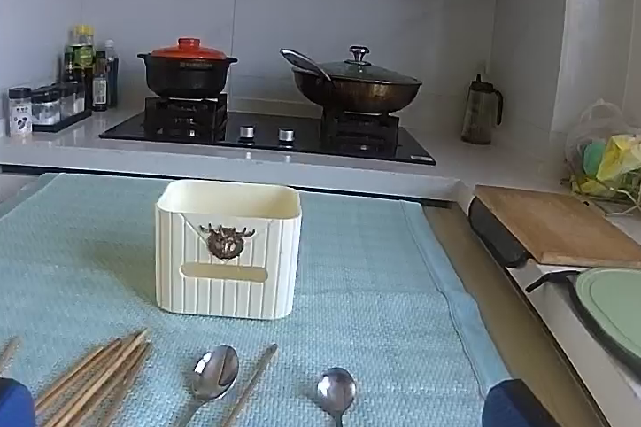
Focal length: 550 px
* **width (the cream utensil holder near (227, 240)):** 15 cm
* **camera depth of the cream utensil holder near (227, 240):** 58 cm
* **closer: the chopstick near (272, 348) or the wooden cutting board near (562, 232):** The chopstick
